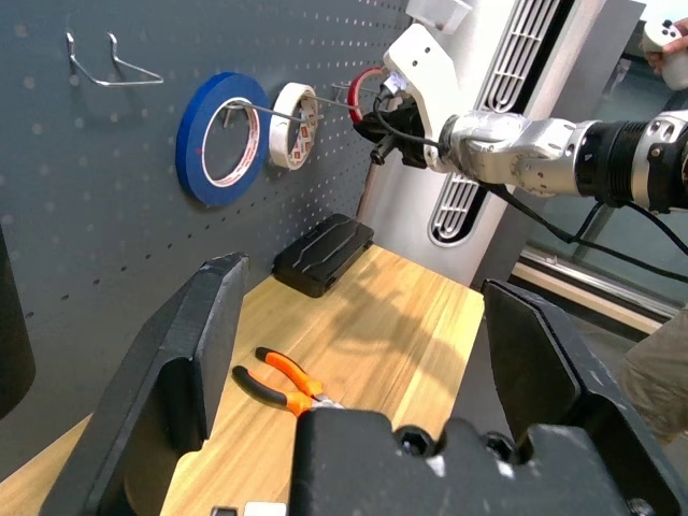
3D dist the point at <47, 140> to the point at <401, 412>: 37 centimetres
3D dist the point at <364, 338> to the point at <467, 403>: 81 centimetres
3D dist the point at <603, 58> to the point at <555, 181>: 85 centimetres
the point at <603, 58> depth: 97 centimetres
